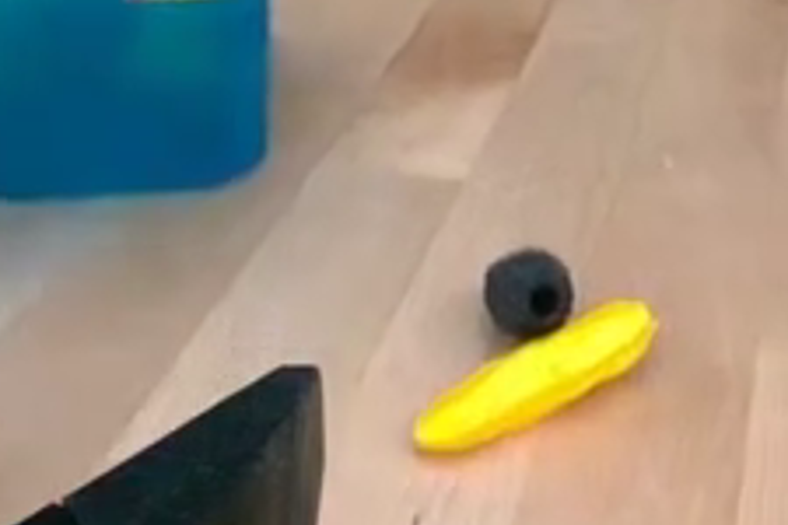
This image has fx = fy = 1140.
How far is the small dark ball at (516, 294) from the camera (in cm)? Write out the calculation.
Physical size ≈ 2.2 cm
Edge pixels: (485, 294), (572, 294)
Apparent size = 572 - 485 = 87 px
Depth = focal length × physical size / apparent size = 1140 × 2.2 / 87 = 28.8 cm
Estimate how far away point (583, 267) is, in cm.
31.6
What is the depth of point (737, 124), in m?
0.381
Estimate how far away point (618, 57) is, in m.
0.419
